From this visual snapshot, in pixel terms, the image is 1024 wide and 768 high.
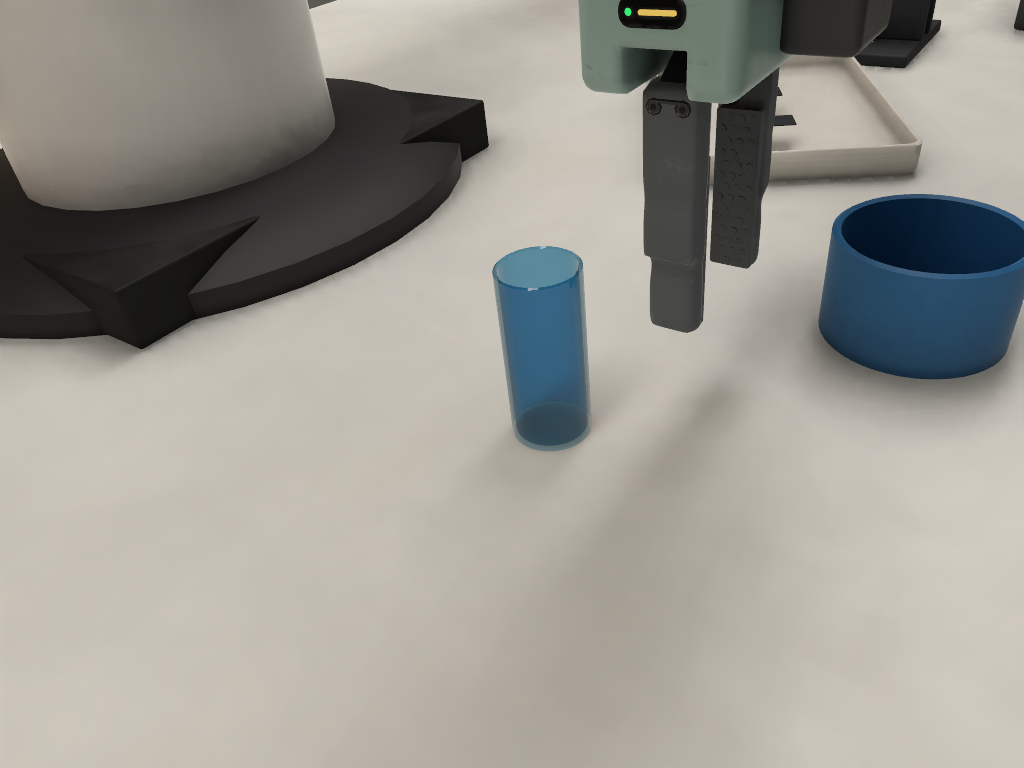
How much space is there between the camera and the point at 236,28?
445mm

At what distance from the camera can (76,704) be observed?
0.238m

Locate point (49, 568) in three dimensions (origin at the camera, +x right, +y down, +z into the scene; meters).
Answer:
(-0.167, 0.066, 0.285)

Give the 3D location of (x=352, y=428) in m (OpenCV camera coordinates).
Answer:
(-0.067, 0.019, 0.333)

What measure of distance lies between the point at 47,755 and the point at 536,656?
142mm

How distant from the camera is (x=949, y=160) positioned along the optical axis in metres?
0.487

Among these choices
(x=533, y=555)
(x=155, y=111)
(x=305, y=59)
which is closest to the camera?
(x=533, y=555)

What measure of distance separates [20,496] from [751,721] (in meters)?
0.287

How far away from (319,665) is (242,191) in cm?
32.1

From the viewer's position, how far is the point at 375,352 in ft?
1.241

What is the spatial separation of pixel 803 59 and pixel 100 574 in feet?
2.040

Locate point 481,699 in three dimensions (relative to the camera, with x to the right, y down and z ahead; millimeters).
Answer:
(-9, 90, 226)

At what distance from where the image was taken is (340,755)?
0.711 feet

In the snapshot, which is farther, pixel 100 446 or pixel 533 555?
pixel 100 446

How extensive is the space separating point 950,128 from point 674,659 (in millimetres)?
460

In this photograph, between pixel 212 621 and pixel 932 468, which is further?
pixel 932 468

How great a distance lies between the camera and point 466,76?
749 millimetres

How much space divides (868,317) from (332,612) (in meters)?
0.234

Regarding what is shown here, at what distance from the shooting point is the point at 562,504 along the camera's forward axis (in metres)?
0.285

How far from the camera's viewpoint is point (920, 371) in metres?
0.319

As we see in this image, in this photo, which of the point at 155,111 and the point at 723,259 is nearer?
the point at 723,259

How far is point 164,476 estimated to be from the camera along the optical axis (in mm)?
320

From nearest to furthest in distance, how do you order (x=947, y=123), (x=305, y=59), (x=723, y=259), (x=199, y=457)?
(x=723, y=259) < (x=199, y=457) < (x=305, y=59) < (x=947, y=123)
